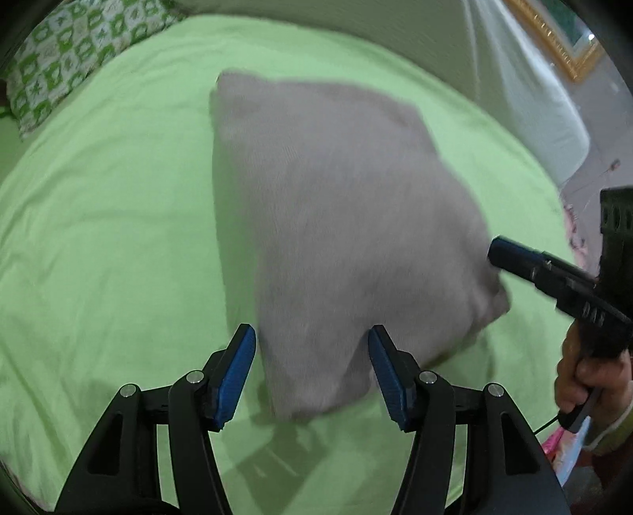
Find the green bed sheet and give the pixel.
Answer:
(99, 238)

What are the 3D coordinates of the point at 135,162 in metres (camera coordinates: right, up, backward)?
(-0.163, 0.093, -0.161)

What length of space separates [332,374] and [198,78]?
342mm

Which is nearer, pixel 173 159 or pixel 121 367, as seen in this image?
pixel 121 367

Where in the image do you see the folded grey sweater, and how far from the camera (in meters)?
(340, 221), 0.140 meters

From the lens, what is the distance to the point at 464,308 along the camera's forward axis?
5.96 inches

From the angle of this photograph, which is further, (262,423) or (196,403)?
(262,423)

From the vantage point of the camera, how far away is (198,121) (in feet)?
0.640

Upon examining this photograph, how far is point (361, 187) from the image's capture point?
0.494 ft

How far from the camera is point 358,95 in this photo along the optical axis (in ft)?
0.712

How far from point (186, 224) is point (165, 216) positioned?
0.019 metres

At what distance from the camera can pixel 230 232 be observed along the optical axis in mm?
168

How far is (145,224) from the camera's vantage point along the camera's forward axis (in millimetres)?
150

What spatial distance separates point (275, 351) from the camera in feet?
0.409

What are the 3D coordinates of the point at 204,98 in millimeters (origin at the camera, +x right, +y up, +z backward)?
(-124, 188, -207)

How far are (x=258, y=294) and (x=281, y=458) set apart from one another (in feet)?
0.375

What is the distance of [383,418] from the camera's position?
15.2cm

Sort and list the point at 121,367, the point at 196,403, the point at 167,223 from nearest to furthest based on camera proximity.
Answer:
the point at 196,403 → the point at 121,367 → the point at 167,223

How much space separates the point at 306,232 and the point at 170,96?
0.249 meters
